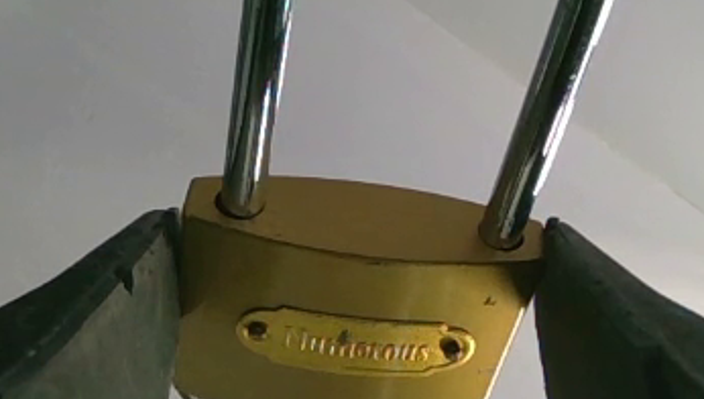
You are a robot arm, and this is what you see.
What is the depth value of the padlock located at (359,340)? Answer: The range from the camera to the padlock located at (359,340) is 14.0 centimetres.
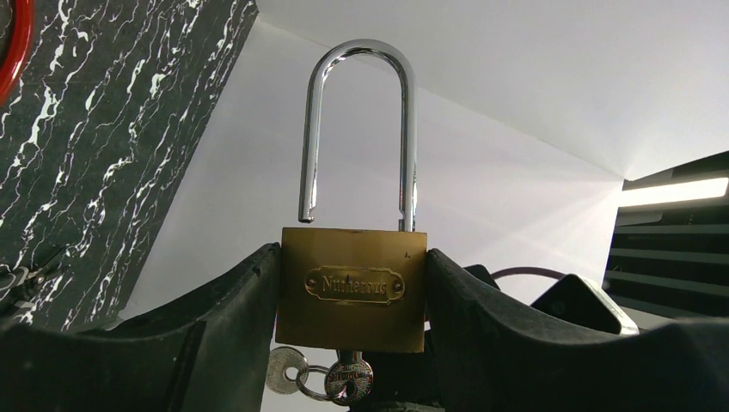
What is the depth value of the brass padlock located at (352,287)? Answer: The range from the camera to the brass padlock located at (352,287) is 13.6 centimetres.
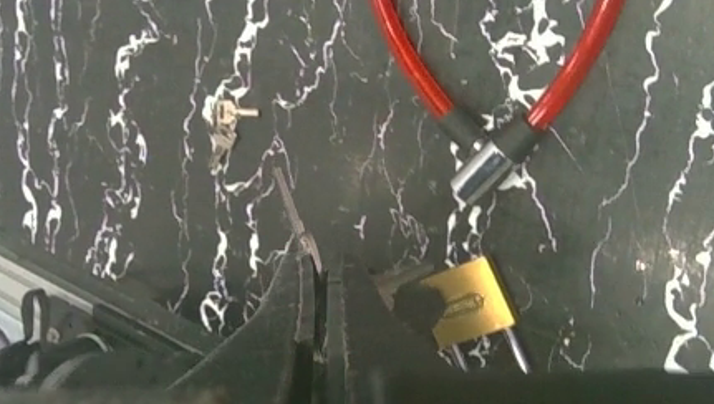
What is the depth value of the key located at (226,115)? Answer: The range from the camera to the key located at (226,115) is 55.1 centimetres.
